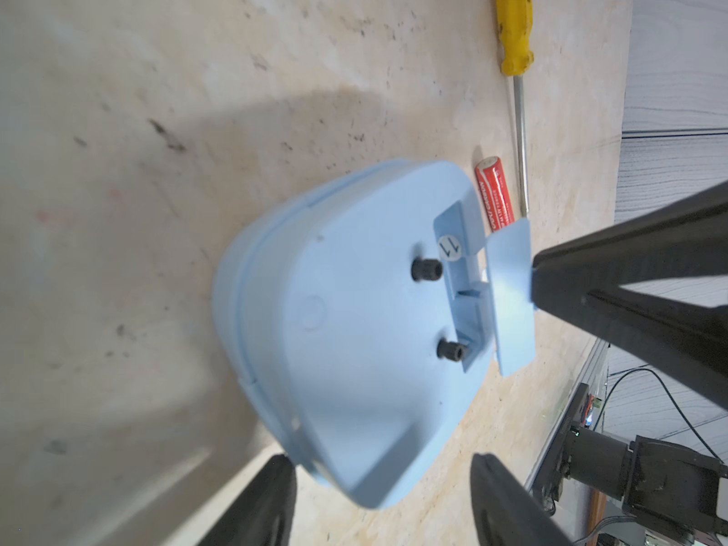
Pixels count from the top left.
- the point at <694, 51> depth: 40.8 cm
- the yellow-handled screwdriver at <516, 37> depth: 16.6 cm
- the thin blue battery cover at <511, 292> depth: 9.0 cm
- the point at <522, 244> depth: 8.7 cm
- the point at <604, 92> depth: 35.6 cm
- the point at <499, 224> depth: 17.8 cm
